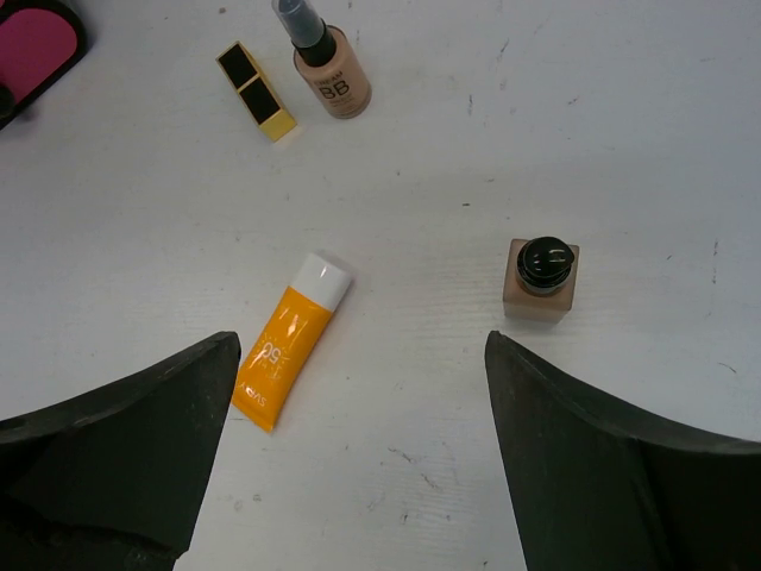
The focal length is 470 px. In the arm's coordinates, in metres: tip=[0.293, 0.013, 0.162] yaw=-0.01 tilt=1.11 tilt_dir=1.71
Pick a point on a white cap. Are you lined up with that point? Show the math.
White cap: pixel (321, 280)
Going straight down, the gripper lands at: (436, 366)
Gap right in the picture ≈ -0.070 m
Gap up in the picture ≈ 0.053 m
Picture right, in the arm's axes = (cos(yaw), sin(yaw)) = (cos(-0.01), sin(-0.01)) = (1.000, -0.010)
Picture up, in the arm's axes = (-sin(yaw), cos(yaw)) = (0.010, 1.000)
Move = gap right × picture right + gap up × picture up = -0.070 × (1.000, -0.010) + 0.053 × (0.010, 1.000) = (-0.069, 0.054) m
Target = tip + move = (0.293, 0.013) + (-0.069, 0.054) = (0.224, 0.067) m
Distance to move = √((-0.069)² + 0.054²) = 0.088 m
Lined up (within 0.02 m)? 0.088 ≥ 0.02, so no
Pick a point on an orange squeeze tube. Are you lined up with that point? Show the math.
Orange squeeze tube: pixel (268, 374)
Going straight down, the gripper lands at: (436, 366)
Gap right in the picture ≈ -0.107 m
Gap up in the picture ≈ -0.006 m
Picture right, in the arm's axes = (cos(yaw), sin(yaw)) = (cos(-0.01), sin(-0.01)) = (1.000, -0.010)
Picture up, in the arm's axes = (-sin(yaw), cos(yaw)) = (0.010, 1.000)
Move = gap right × picture right + gap up × picture up = -0.107 × (1.000, -0.010) + (-0.006) × (0.010, 1.000) = (-0.107, -0.005) m
Target = tip + move = (0.293, 0.013) + (-0.107, -0.005) = (0.186, 0.008) m
Distance to move = √((-0.107)² + (-0.005)²) = 0.107 m
Lined up (within 0.02 m)? 0.107 ≥ 0.02, so no
